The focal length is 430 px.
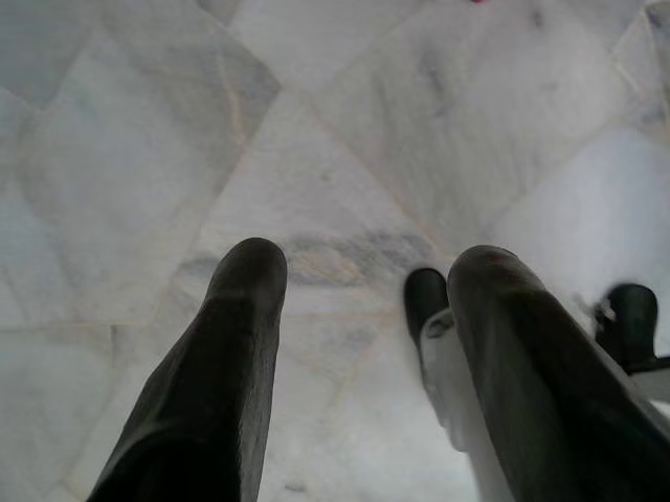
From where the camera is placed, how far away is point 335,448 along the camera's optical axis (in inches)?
25.66

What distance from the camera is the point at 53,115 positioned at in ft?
2.329

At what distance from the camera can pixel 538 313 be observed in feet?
0.235

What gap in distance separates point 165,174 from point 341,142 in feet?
0.935

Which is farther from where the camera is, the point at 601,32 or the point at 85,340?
the point at 85,340

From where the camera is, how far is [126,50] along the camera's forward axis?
0.693 metres

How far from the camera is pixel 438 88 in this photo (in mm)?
641

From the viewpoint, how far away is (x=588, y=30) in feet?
2.053

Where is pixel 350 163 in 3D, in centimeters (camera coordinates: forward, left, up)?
(65.0, -1.5, 12.6)

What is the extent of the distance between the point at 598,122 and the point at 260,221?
1.713 ft

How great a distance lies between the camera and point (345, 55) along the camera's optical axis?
0.653 metres

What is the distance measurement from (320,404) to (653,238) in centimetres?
54.7

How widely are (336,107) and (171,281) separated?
0.378 metres

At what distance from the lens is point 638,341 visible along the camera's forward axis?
0.594 metres

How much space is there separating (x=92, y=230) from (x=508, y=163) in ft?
2.177

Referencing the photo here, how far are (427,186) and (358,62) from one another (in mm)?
218

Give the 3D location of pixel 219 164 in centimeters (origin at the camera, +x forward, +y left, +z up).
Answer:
(67.0, 18.9, 12.9)

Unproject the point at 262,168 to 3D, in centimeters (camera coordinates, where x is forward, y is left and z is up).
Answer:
(66.2, 12.0, 12.1)

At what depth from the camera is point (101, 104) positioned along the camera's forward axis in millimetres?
696

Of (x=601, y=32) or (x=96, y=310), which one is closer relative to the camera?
(x=601, y=32)
